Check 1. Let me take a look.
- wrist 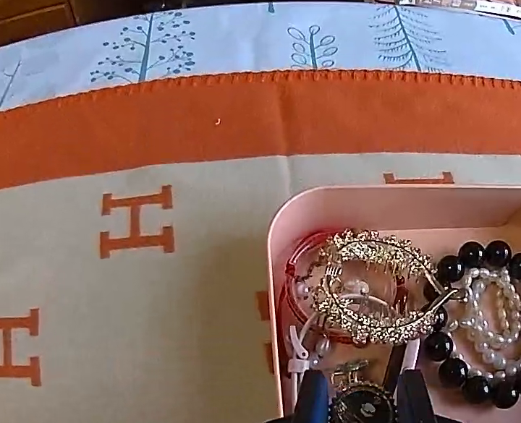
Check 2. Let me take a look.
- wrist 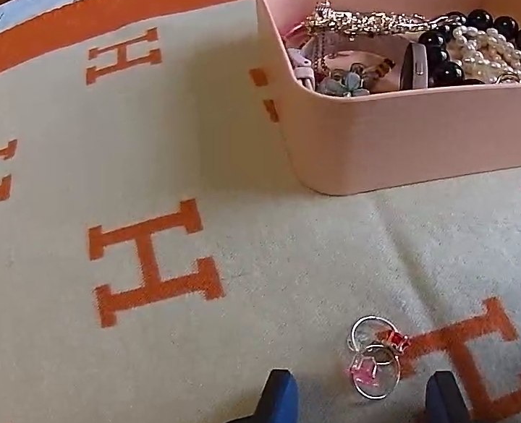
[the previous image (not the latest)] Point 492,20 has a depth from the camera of 363 millimeters.
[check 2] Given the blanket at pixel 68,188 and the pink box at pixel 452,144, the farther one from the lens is the blanket.
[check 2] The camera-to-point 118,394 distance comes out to 129 millimeters.
